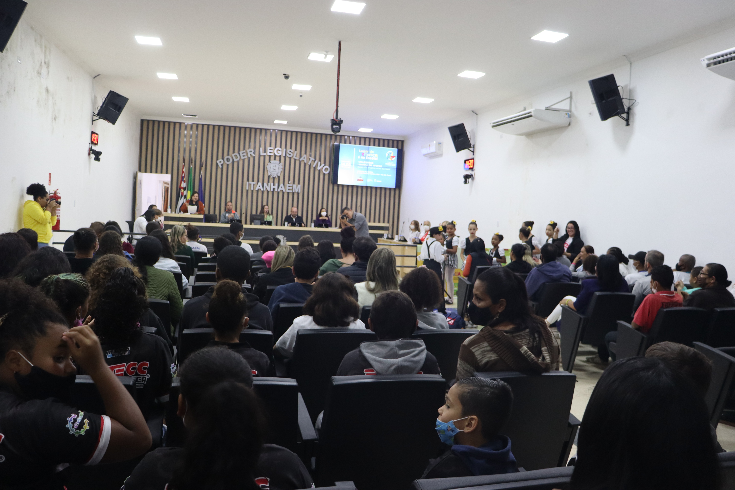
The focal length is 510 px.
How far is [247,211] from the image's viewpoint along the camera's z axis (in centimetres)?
1421

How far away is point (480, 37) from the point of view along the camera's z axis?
6.20m

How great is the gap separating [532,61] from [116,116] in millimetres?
7426

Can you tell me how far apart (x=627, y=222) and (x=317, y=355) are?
5736 mm

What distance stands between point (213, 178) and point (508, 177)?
26.5ft

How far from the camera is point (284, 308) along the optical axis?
312 centimetres

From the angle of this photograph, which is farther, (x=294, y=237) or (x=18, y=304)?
(x=294, y=237)

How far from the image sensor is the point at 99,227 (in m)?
5.60

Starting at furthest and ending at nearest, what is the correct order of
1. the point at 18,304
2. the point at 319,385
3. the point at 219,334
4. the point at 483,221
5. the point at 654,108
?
1. the point at 483,221
2. the point at 654,108
3. the point at 319,385
4. the point at 219,334
5. the point at 18,304

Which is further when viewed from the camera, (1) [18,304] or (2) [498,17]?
(2) [498,17]

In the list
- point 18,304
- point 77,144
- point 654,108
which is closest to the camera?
point 18,304

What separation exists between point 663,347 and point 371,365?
110cm

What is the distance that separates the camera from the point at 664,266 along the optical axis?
397 cm

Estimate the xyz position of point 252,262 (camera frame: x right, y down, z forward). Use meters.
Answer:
(-1.31, 0.20, 5.80)

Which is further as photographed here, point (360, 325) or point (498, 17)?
point (498, 17)

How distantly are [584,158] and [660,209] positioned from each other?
170 centimetres

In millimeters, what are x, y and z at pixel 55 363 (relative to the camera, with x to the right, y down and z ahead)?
(-724, 274, 1176)

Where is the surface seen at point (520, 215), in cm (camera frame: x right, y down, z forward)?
(280, -53, 929)

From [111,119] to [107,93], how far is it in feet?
3.57

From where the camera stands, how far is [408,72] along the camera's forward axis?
26.0ft

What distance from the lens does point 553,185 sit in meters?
8.41

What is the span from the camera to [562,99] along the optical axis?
8.13 metres

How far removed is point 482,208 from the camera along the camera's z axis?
10609mm
